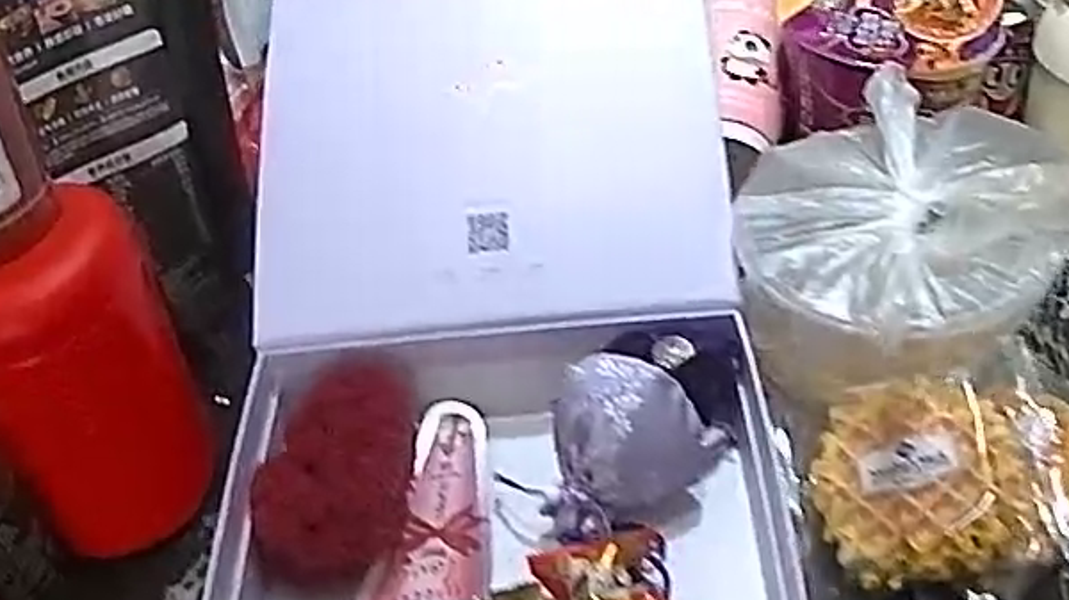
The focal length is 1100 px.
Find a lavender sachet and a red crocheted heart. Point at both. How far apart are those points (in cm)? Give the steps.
Lavender sachet: at (633, 437), depth ≈ 43.8 cm
Red crocheted heart: at (330, 481), depth ≈ 42.1 cm
Offset in the image plane ≈ 12.2 cm
Depth offset = 43.8 - 42.1 = 1.7 cm
Distance = √(offset in the image plane² + depth offset²) = √(12.2² + 1.7²) = 12.3 cm
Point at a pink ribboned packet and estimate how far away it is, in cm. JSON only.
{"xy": [440, 535], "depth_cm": 45.4}
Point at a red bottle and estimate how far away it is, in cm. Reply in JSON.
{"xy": [72, 365], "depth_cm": 39.1}
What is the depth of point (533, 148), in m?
0.50
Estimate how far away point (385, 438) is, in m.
0.44
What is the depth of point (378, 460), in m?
0.44
